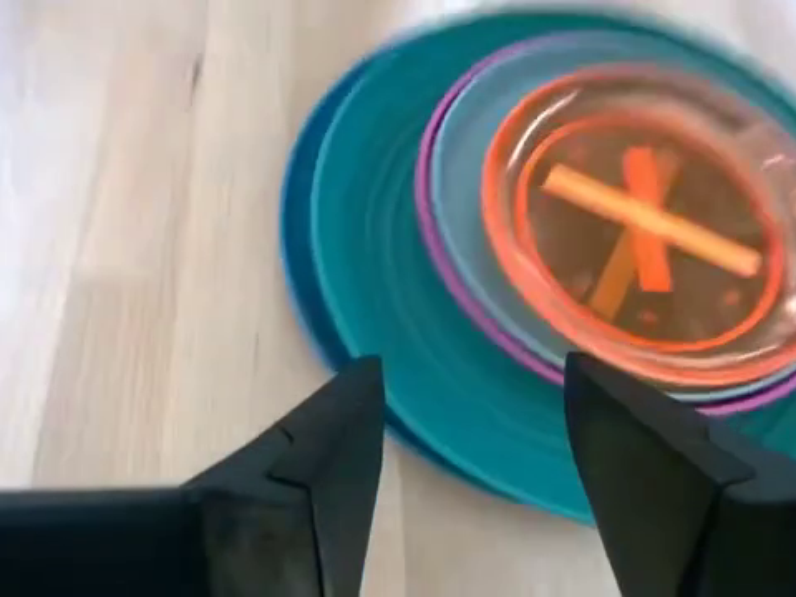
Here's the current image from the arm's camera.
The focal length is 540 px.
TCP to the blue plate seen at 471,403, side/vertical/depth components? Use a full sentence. For the tool tip to get to the blue plate seen at 471,403, move it 0.9 cm right, 4.7 cm down and 7.1 cm forward.
